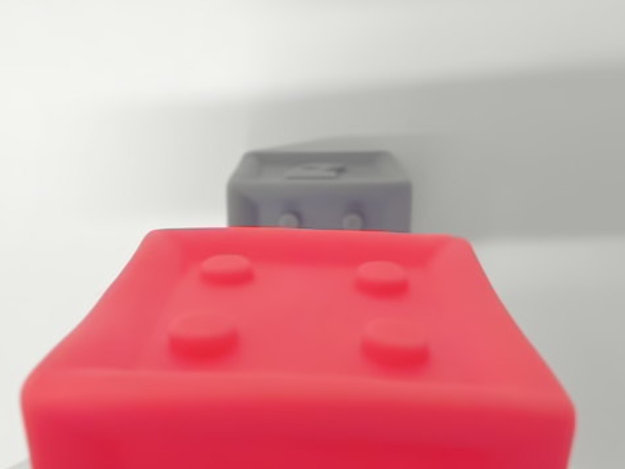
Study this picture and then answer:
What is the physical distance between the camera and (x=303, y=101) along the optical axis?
0.241 m

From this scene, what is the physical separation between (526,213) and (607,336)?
2.41 inches

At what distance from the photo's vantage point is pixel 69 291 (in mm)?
262

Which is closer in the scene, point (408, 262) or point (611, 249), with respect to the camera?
point (408, 262)

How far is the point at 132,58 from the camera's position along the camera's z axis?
0.238 meters

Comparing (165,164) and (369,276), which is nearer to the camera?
(369,276)

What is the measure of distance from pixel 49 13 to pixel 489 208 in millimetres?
171

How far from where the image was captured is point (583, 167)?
24.6 centimetres

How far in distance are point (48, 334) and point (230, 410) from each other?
22.3 cm

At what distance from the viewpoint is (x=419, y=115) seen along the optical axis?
0.241 meters

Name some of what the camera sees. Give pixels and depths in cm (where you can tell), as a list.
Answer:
- smaller-looking grey cube [321, 190]: 19.7 cm
- soft grey shadow band [570, 147]
- red cube [299, 373]

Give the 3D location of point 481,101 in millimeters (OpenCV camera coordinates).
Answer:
(60, -48, 240)

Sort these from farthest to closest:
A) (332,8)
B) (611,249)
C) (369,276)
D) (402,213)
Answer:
(611,249), (332,8), (402,213), (369,276)

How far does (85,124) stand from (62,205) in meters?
0.032

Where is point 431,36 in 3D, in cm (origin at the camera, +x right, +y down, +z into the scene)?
(4.1, -6.9, 23.4)

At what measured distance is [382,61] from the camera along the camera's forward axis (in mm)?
237

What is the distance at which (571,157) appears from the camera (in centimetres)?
24.5

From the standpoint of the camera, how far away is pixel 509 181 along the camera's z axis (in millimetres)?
248
